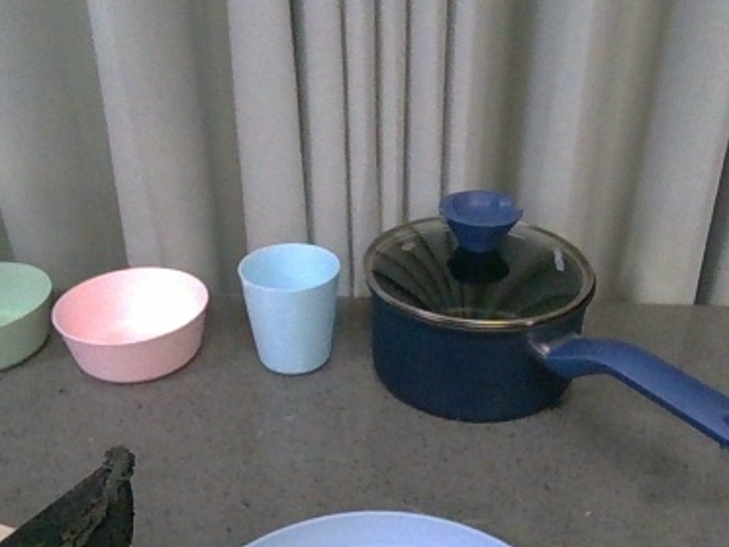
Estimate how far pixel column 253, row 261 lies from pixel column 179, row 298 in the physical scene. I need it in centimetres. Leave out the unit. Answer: 8.2
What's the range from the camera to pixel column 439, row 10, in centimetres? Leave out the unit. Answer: 58.4
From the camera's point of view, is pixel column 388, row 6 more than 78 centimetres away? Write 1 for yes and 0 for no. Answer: 0
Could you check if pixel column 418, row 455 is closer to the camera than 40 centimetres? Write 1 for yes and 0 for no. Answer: 0
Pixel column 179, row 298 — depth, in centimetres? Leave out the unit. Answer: 66.3
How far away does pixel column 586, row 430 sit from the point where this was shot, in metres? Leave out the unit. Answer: 0.546
